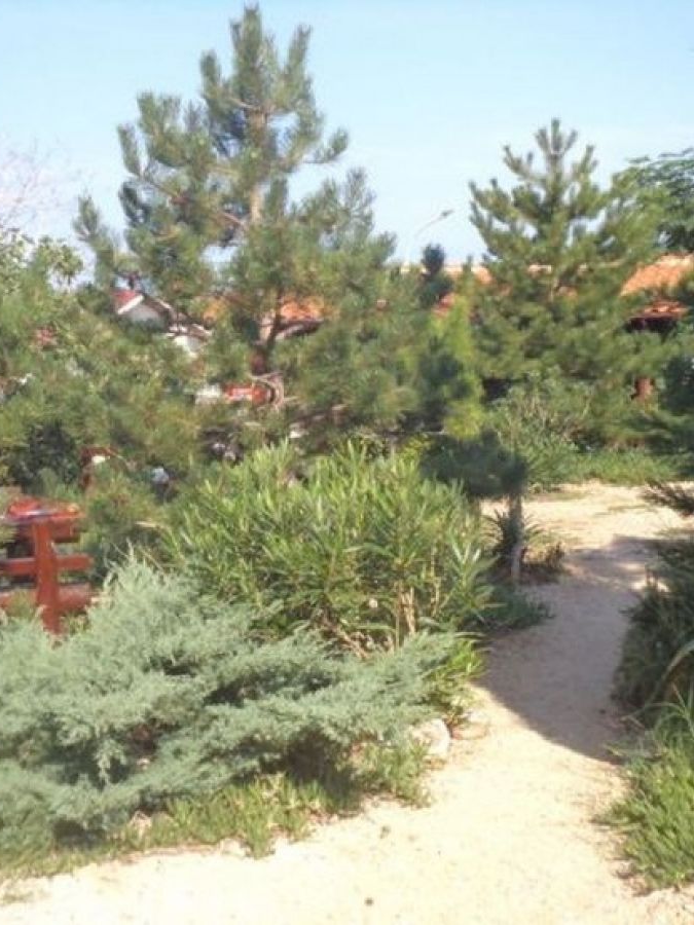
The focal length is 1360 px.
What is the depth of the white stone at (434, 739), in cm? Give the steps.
Opposite edges: (423, 721), (447, 756)
Actual size ≈ 19.9 cm
Apparent size = √((447 − 423)² + (756 − 721)²) = 42 px
Depth = focal length × actual size ÷ apparent size = 1360 × 19.9 ÷ 42 = 644.4 cm
